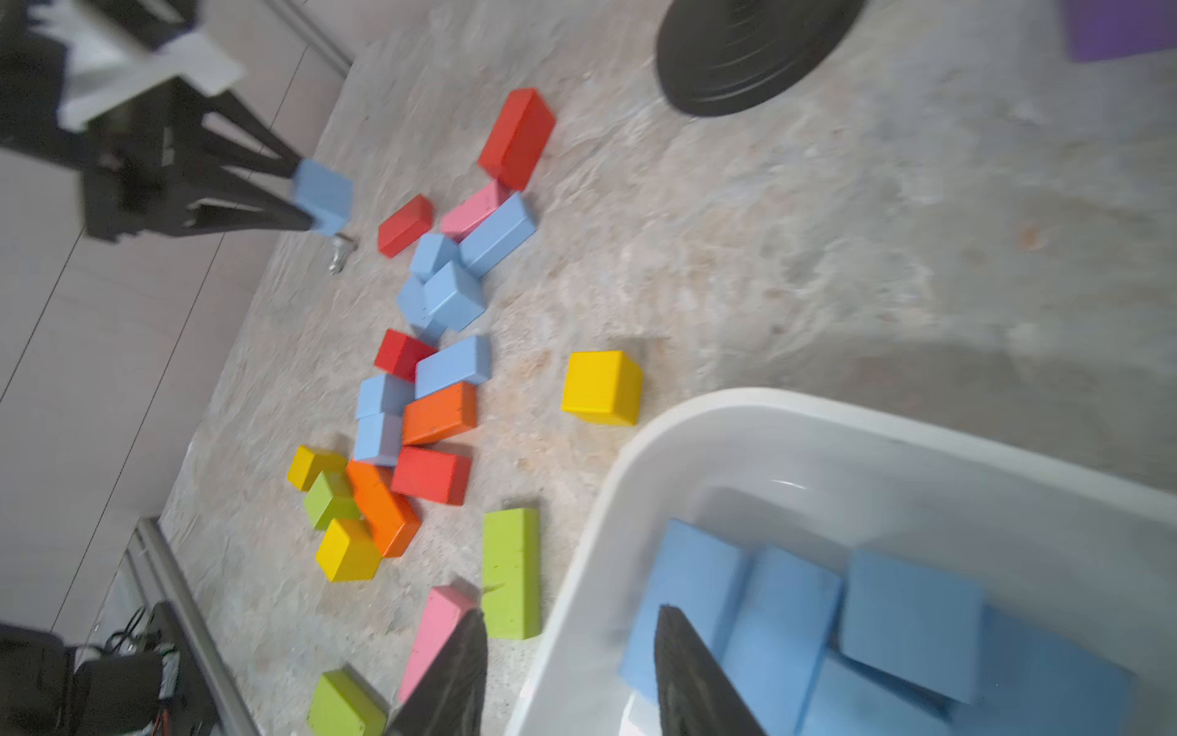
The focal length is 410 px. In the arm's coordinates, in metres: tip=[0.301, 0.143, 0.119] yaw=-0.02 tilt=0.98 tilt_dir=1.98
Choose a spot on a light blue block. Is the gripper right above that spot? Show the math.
Light blue block: pixel (700, 565)
Spot straight below the gripper: (704, 602)
Offset right in the image ≈ 0.010 m
Offset up in the image ≈ 0.013 m
Image right, in the arm's axes = (cos(yaw), sin(yaw)) = (cos(-0.02), sin(-0.02)) = (1.000, -0.020)
Image up, in the arm's axes = (-sin(yaw), cos(yaw)) = (0.020, 1.000)
Move = offset right × image right + offset up × image up = 0.010 × (1.000, -0.020) + 0.013 × (0.020, 1.000) = (0.010, 0.013) m
Target = tip + move = (0.301, 0.143) + (0.010, 0.013) = (0.311, 0.156) m
Length of the move = √(0.010² + 0.013²) = 0.016 m
Lined up (within 0.02 m)? 0.016 < 0.02, so yes
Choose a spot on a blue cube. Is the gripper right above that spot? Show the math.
Blue cube: pixel (913, 611)
Spot straight below the gripper: (704, 602)
Offset right in the image ≈ 0.070 m
Offset up in the image ≈ 0.001 m
Image right, in the arm's axes = (cos(yaw), sin(yaw)) = (cos(-0.02), sin(-0.02)) = (1.000, -0.020)
Image up, in the arm's axes = (-sin(yaw), cos(yaw)) = (0.020, 1.000)
Move = offset right × image right + offset up × image up = 0.070 × (1.000, -0.020) + 0.001 × (0.020, 1.000) = (0.070, 0.000) m
Target = tip + move = (0.301, 0.143) + (0.070, 0.000) = (0.371, 0.143) m
Length of the move = √(0.070² + 0.000²) = 0.070 m
Lined up (within 0.02 m)? 0.070 ≥ 0.02, so no
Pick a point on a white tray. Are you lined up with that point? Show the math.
White tray: pixel (815, 476)
Spot straight below the gripper: (704, 602)
Offset right in the image ≈ 0.052 m
Offset up in the image ≈ 0.044 m
Image right, in the arm's axes = (cos(yaw), sin(yaw)) = (cos(-0.02), sin(-0.02)) = (1.000, -0.020)
Image up, in the arm's axes = (-sin(yaw), cos(yaw)) = (0.020, 1.000)
Move = offset right × image right + offset up × image up = 0.052 × (1.000, -0.020) + 0.044 × (0.020, 1.000) = (0.053, 0.043) m
Target = tip + move = (0.301, 0.143) + (0.053, 0.043) = (0.354, 0.186) m
Length of the move = √(0.053² + 0.043²) = 0.068 m
Lined up (within 0.02 m)? 0.068 ≥ 0.02, so no
